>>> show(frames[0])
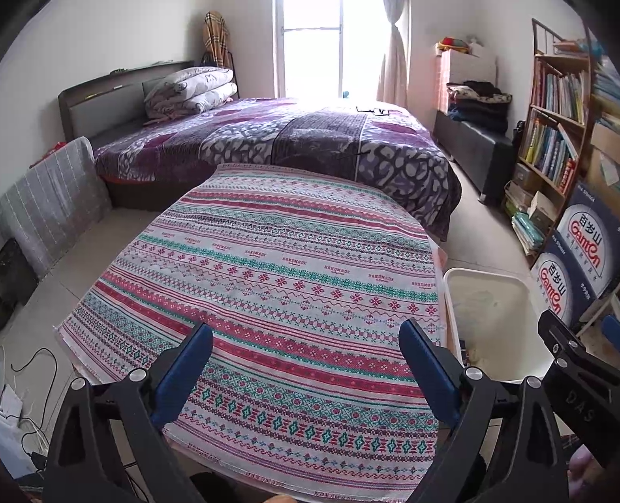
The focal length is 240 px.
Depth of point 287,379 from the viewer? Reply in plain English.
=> Relative to the camera, point 287,379 sits at a depth of 25.0 cm.
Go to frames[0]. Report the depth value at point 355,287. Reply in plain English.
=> The distance between the lens and point 355,287 is 35.6 cm.
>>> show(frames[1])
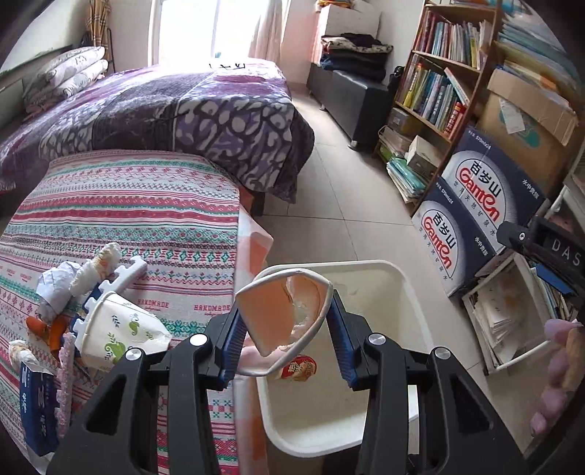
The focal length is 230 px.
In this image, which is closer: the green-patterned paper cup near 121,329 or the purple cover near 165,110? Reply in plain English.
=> Comparing how far the green-patterned paper cup near 121,329 and the purple cover near 165,110 are from the camera, the nearer is the green-patterned paper cup.
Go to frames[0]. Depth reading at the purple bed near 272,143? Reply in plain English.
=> The purple bed near 272,143 sits 69.8 cm from the camera.
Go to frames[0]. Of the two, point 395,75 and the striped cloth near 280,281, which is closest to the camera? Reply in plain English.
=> In the comparison between point 395,75 and the striped cloth near 280,281, the closer to the camera is the striped cloth near 280,281.
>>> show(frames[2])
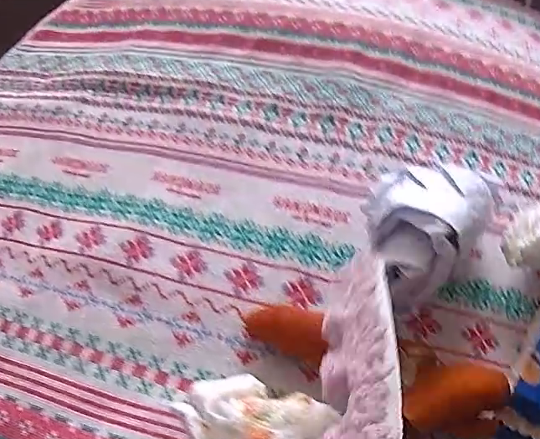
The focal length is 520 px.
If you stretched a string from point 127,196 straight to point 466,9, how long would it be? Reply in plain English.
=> The Euclidean distance from point 127,196 to point 466,9 measures 32.7 cm.
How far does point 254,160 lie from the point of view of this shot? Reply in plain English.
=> Point 254,160 sits 29.3 cm from the camera.
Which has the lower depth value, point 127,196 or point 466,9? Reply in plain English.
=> Measured from the camera, the closer of point 127,196 and point 466,9 is point 127,196.
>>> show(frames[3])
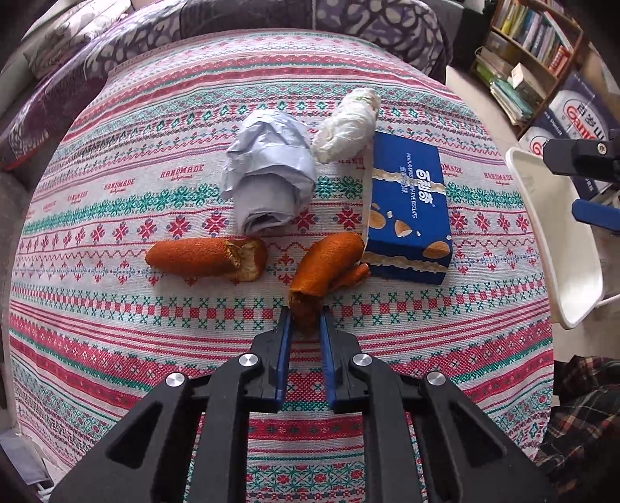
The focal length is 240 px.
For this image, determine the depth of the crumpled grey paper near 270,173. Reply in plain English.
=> Measured from the camera, the crumpled grey paper near 270,173 is 10.8 cm away.
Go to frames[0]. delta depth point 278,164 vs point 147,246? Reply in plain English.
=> The distance from the camera to point 278,164 exceeds that to point 147,246 by 28.5 cm.
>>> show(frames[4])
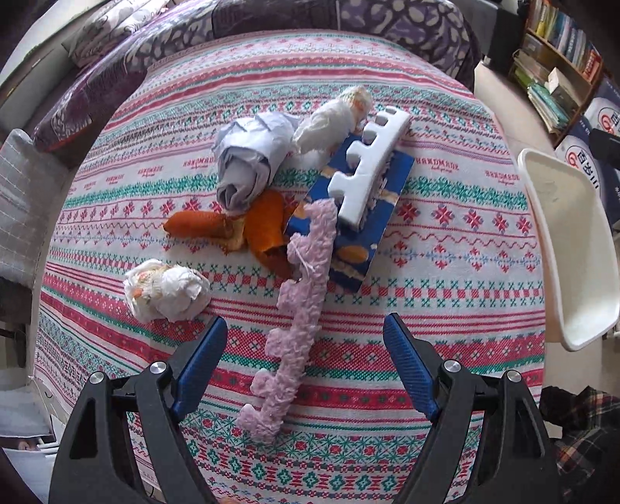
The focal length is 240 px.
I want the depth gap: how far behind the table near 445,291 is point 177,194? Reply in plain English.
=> How much farther point 177,194 is than the table near 445,291 from the camera: 5.3 cm.
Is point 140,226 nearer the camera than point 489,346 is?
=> No
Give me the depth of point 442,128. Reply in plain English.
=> Point 442,128 is at a depth of 17.6 cm.
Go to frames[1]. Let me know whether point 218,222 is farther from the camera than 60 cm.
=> No
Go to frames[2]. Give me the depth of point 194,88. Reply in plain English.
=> The range from the camera to point 194,88 is 33.3 cm.
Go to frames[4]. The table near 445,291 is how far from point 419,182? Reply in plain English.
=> Measured in 3D, the distance from point 419,182 to the table near 445,291 is 8.4 cm.
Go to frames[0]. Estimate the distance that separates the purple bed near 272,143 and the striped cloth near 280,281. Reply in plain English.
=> The actual distance between the purple bed near 272,143 and the striped cloth near 280,281 is close to 51.2 cm.
